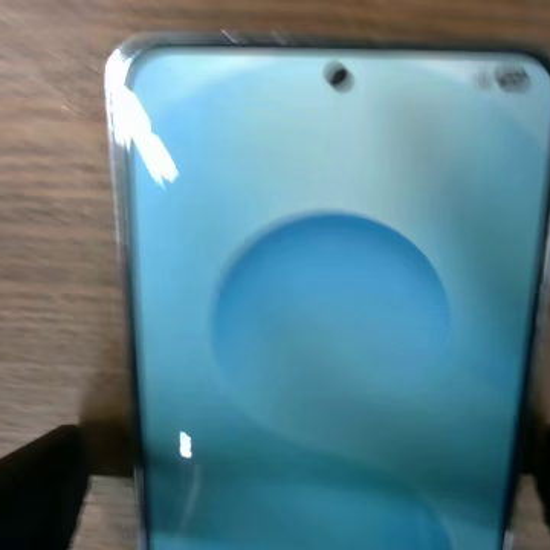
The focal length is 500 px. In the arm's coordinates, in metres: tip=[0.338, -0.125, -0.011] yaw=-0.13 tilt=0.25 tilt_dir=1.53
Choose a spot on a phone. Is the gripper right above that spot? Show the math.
Phone: pixel (339, 170)
Spot straight below the gripper: (313, 451)
Gap right in the picture ~ 0.004 m
Gap up in the picture ~ 0.053 m
Picture right, in the arm's axes = (cos(yaw), sin(yaw)) = (cos(-0.13), sin(-0.13)) = (0.992, -0.130)
Picture up, in the arm's axes = (-sin(yaw), cos(yaw)) = (0.130, 0.992)
Move = gap right * picture right + gap up * picture up = 0.004 * (0.992, -0.130) + 0.053 * (0.130, 0.992) = (0.011, 0.052) m
Goal = tip + move = (0.338, -0.125) + (0.011, 0.052) = (0.349, -0.073) m
Length of the move = sqrt(0.011**2 + 0.052**2) = 0.053 m
Lined up (within 0.02 m)? 0.053 >= 0.02, so no
